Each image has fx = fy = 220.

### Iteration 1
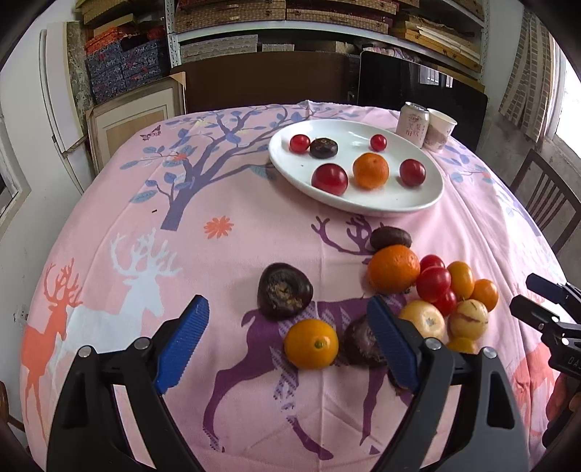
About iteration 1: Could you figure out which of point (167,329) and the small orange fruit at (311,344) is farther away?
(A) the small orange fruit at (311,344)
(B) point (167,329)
(A)

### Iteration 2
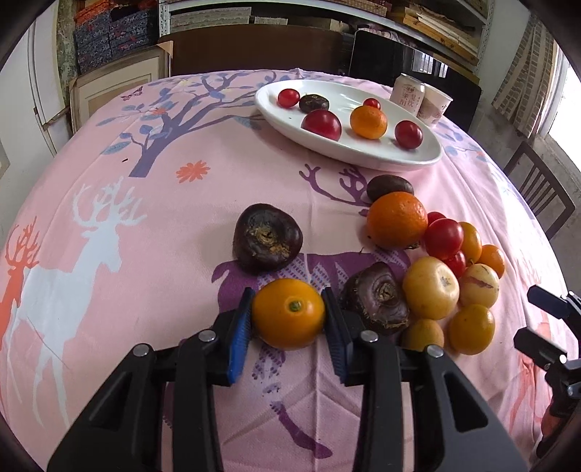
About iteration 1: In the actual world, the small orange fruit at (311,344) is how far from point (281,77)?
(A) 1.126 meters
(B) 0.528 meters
(A)
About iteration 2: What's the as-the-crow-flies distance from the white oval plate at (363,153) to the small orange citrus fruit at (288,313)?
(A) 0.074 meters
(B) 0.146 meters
(B)
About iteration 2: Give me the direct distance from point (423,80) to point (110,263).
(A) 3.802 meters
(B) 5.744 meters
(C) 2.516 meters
(C)
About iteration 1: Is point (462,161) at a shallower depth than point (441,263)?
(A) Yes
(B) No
(B)
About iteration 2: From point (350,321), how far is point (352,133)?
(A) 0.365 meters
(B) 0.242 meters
(B)
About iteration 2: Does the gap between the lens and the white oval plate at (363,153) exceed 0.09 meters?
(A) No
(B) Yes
(B)
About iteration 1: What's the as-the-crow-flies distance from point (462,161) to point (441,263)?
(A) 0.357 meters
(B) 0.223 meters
(A)
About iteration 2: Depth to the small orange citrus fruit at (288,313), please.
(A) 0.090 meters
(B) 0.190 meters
(A)
